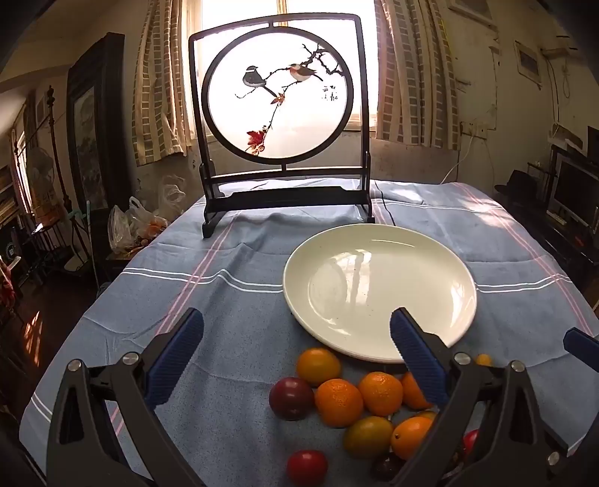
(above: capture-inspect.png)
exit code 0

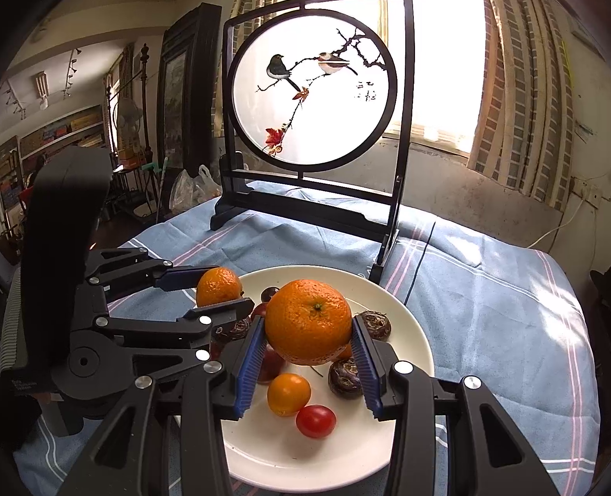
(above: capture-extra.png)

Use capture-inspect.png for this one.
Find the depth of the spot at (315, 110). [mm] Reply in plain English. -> About 396 mm from the camera.
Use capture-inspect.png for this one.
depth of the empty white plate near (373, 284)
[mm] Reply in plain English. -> Roughly 295 mm from the viewpoint.
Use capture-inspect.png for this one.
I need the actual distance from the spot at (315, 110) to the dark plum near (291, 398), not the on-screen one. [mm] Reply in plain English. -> About 459 mm, straight-line.
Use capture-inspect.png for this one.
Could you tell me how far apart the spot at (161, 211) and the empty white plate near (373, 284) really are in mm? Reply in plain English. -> I'd say 1144 mm.
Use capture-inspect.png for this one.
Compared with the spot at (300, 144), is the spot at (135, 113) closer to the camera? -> no
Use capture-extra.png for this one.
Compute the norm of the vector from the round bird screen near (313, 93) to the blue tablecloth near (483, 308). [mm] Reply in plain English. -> I get 419 mm.
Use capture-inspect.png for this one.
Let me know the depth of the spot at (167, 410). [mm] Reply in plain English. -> Around 155 mm.
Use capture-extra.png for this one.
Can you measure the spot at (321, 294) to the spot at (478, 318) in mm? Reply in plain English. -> About 289 mm, straight-line.
